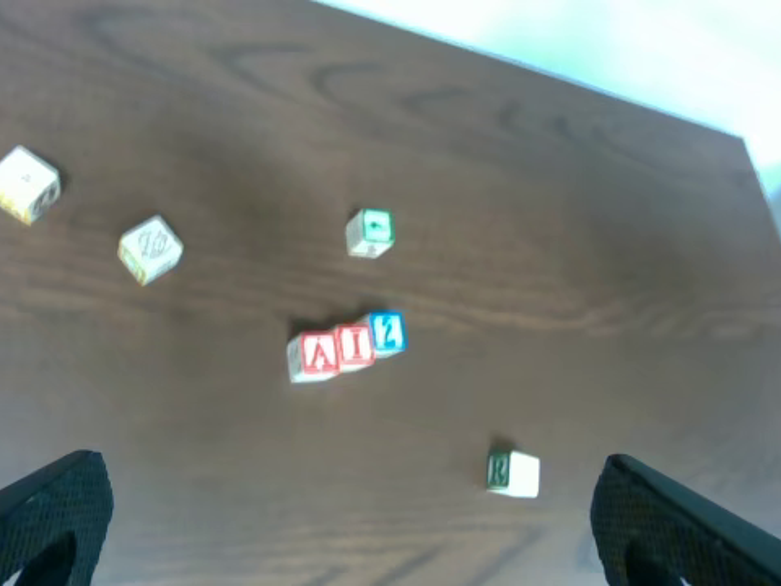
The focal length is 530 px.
the white block at (370, 227) breadth	41 mm.
